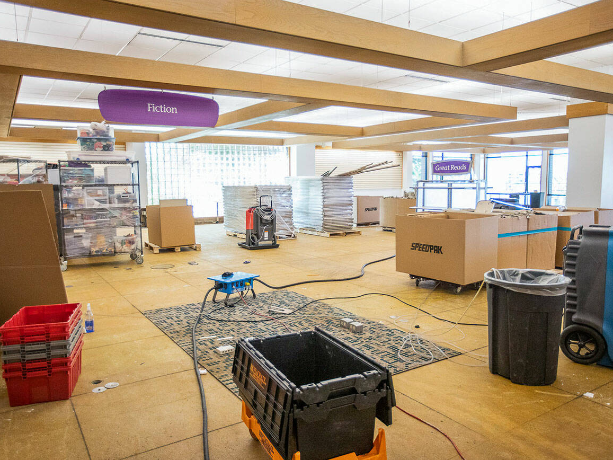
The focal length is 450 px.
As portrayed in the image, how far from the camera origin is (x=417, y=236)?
5.90 meters

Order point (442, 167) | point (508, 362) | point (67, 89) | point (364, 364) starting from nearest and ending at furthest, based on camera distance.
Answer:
point (364, 364) → point (508, 362) → point (67, 89) → point (442, 167)

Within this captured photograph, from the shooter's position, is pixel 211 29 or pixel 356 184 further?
pixel 356 184

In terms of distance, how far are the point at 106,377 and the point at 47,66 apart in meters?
3.34

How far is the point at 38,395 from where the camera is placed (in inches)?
119

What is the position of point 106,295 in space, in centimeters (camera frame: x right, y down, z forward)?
(-259, 85, 586)

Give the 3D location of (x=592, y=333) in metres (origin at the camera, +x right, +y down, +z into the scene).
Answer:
(2.20, 0.79, 3.40)

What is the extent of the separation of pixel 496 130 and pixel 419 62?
7537mm

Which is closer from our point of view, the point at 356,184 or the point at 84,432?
the point at 84,432

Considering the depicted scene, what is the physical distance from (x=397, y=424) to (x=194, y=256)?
6946 millimetres

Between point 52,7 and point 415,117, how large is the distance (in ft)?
33.2

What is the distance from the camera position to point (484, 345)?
13.0 feet

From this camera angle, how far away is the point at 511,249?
6.17 m

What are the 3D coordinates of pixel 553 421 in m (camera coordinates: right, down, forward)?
(1.49, 1.15, 2.68)

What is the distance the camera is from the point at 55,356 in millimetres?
3014

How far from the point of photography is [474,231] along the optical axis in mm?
5400

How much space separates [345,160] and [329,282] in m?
13.0

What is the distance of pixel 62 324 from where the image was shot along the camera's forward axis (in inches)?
118

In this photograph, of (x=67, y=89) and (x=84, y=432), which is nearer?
(x=84, y=432)

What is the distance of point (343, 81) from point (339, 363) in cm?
644

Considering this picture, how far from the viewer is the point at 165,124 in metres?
5.93

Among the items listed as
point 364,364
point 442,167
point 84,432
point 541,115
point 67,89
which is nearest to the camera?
point 364,364

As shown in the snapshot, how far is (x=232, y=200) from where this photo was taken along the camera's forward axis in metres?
12.4
